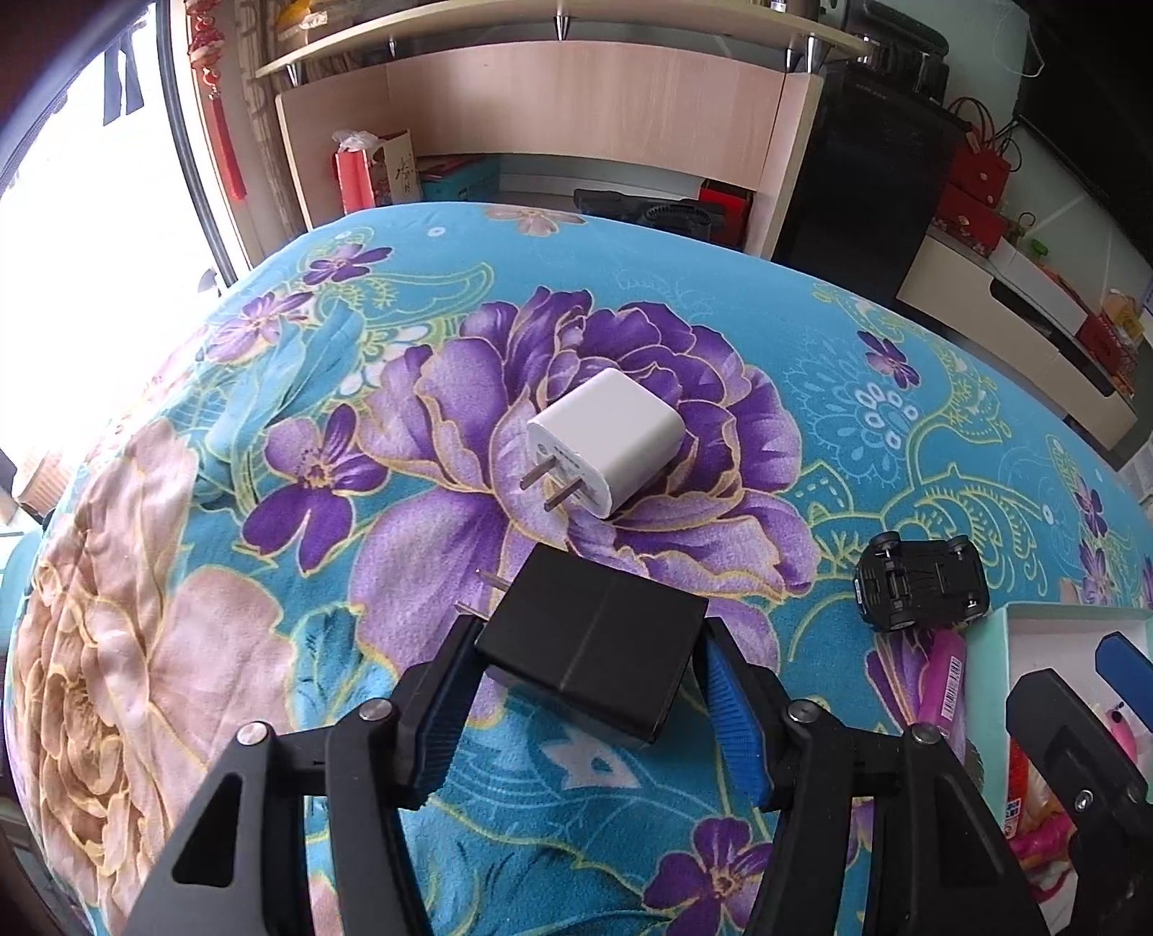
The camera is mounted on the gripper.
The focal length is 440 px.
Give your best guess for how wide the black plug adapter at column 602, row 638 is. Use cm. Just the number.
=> 4.9
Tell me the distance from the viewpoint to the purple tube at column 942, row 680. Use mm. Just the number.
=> 120
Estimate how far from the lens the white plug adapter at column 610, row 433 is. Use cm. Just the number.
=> 14.9
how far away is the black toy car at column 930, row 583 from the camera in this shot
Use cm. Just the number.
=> 12.7
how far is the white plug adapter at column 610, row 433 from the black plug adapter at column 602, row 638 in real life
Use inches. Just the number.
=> 2.8
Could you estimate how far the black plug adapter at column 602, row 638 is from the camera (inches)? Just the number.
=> 4.2
